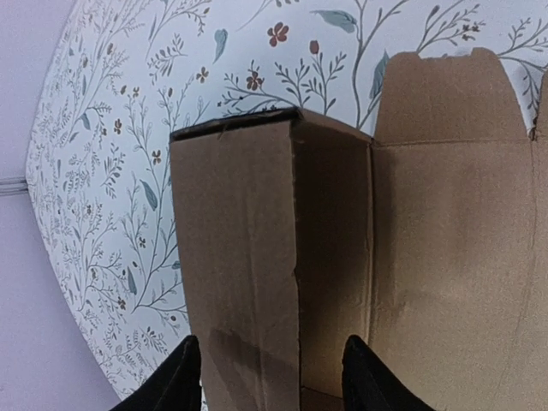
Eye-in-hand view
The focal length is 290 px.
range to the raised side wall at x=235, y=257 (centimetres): 8.7
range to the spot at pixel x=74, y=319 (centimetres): 45.8
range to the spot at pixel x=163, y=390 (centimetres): 6.0
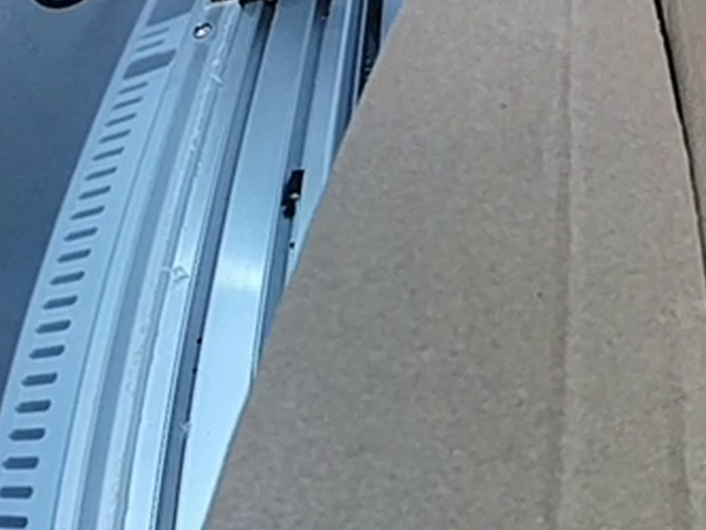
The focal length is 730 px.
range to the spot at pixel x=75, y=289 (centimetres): 27.2
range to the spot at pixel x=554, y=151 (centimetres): 9.4
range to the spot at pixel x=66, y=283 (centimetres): 27.6
